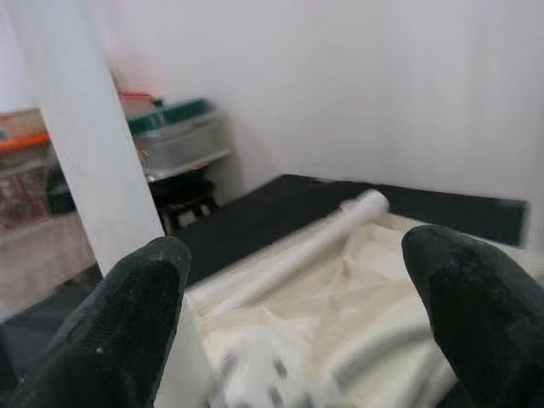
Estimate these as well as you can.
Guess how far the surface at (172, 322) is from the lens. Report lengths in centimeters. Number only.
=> 8.2
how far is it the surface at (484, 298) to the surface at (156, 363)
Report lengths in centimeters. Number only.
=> 6.7
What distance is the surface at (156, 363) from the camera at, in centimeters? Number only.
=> 7.2
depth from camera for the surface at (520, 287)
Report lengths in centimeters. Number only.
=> 6.5
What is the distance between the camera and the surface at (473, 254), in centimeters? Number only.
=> 7.4
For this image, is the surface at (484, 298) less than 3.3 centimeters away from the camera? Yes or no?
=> No
